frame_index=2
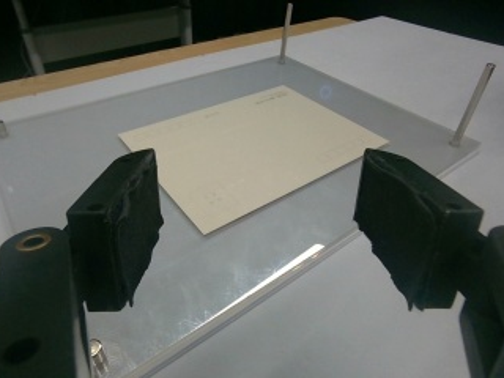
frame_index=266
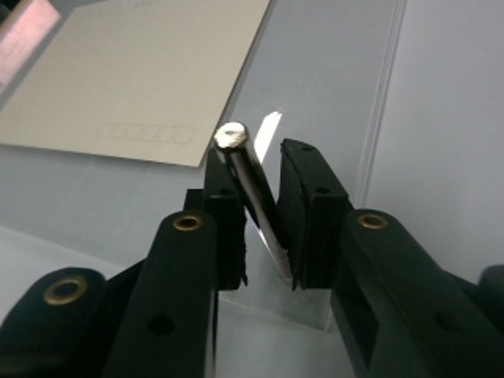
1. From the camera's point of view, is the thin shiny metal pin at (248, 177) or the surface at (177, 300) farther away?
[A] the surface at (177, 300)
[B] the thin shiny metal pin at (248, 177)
[B] the thin shiny metal pin at (248, 177)
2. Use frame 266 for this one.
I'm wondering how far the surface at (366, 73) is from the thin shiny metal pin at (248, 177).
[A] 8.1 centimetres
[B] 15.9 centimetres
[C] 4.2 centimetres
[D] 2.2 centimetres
[A] 8.1 centimetres
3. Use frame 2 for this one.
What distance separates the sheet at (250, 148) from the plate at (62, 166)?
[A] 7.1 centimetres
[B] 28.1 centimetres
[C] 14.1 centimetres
[C] 14.1 centimetres
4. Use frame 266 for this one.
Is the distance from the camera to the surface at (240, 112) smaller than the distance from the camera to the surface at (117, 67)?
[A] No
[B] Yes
[B] Yes
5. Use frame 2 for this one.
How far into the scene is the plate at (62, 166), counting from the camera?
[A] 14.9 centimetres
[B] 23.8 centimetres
[B] 23.8 centimetres
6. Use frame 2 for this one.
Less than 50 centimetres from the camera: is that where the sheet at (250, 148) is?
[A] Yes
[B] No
[A] Yes
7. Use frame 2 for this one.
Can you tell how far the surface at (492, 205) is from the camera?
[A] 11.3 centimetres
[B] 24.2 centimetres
[B] 24.2 centimetres
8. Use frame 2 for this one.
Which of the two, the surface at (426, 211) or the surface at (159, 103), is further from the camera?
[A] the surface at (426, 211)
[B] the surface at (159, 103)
[B] the surface at (159, 103)
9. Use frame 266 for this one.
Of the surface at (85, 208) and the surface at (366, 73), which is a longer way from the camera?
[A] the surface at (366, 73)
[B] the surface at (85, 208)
[B] the surface at (85, 208)
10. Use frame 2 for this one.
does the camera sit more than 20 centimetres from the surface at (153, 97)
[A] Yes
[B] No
[A] Yes
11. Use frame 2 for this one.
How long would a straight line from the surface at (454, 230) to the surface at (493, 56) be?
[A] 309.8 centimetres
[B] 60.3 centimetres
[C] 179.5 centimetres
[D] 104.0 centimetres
[B] 60.3 centimetres
